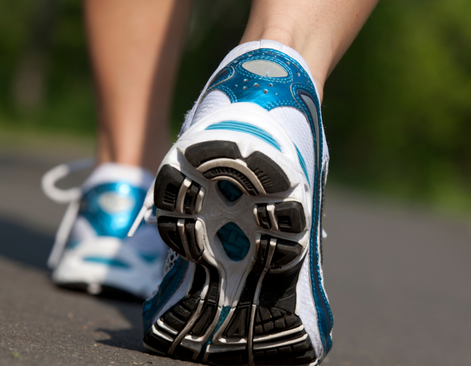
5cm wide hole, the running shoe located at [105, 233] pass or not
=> Nope.
